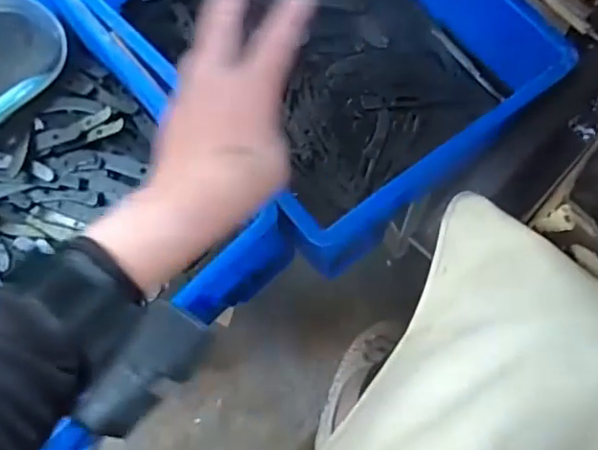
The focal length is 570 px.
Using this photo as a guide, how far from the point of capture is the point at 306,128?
2.010 ft

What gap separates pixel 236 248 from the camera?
479mm

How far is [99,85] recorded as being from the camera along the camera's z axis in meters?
0.636

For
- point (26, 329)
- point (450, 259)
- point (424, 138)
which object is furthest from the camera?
point (424, 138)

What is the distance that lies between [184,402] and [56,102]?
2.397 ft

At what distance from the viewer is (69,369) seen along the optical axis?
0.283 metres

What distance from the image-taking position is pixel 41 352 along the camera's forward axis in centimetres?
27.9

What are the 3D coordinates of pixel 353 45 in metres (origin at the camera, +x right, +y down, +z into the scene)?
(0.063, -0.197, 0.632)

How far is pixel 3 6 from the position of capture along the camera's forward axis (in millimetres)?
597

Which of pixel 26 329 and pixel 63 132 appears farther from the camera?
pixel 63 132

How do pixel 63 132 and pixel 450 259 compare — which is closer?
pixel 450 259

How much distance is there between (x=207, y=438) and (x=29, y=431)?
0.969 metres

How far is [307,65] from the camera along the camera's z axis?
0.630 m

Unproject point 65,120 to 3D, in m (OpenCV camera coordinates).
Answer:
(-0.241, -0.110, 0.641)

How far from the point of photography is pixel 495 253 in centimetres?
42.4

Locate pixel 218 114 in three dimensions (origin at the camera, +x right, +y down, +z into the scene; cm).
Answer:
(-4.3, -6.2, 33.5)

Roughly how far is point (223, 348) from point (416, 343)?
83.2 centimetres

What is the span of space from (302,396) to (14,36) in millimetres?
851

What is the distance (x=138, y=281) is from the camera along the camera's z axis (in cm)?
30.9

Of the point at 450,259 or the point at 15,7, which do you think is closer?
the point at 450,259

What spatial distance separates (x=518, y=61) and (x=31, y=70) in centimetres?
48.3

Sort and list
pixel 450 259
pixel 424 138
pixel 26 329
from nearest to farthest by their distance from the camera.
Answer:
pixel 26 329 < pixel 450 259 < pixel 424 138

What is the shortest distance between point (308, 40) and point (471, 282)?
0.338 m
